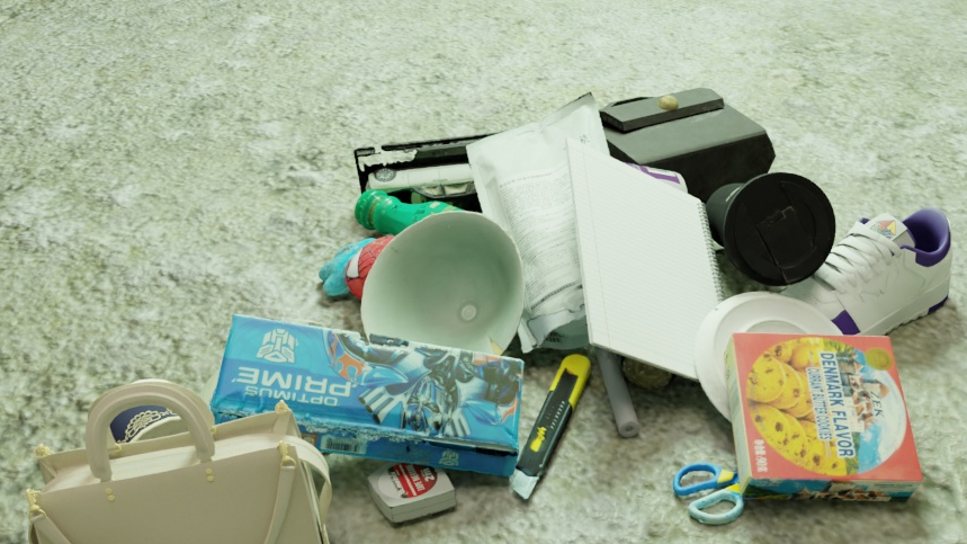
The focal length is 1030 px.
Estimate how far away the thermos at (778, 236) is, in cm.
105.2
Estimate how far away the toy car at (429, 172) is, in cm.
120.5
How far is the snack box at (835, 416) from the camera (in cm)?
86.6
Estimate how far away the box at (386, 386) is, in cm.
84.1
